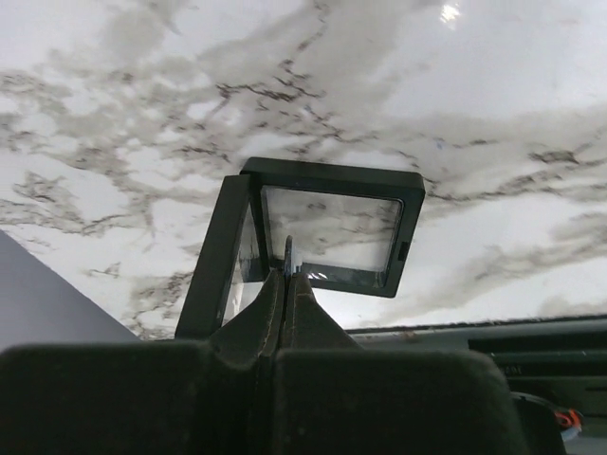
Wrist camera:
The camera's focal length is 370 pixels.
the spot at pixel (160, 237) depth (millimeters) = 194
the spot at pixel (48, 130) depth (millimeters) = 155
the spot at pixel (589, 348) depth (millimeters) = 207
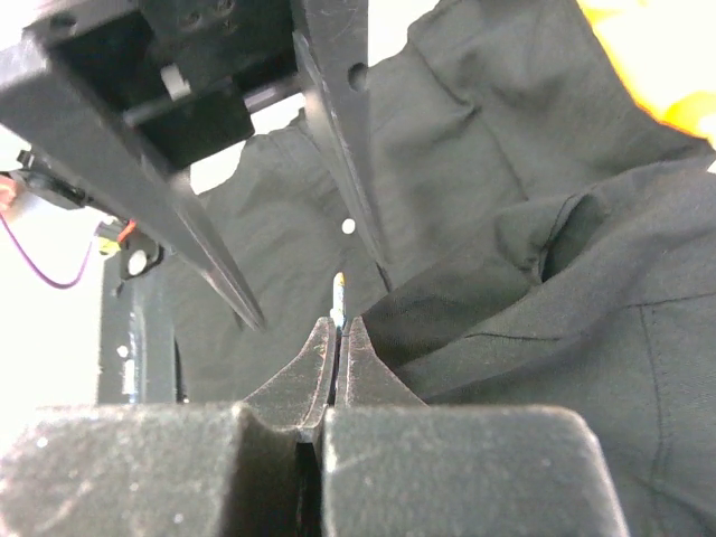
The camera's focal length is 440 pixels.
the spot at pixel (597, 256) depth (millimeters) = 156
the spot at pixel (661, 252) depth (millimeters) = 159
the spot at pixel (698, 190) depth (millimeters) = 150
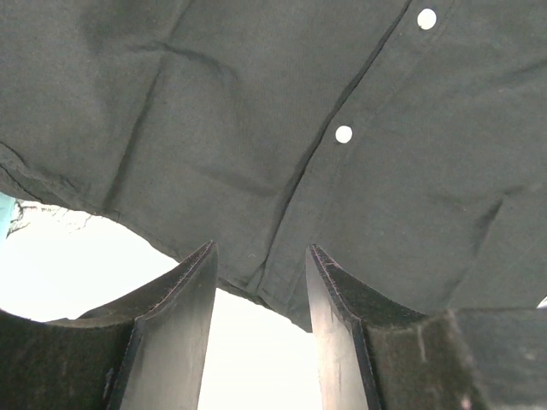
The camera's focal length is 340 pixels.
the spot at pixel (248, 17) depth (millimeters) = 211
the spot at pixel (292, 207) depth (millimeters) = 249
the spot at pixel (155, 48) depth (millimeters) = 198
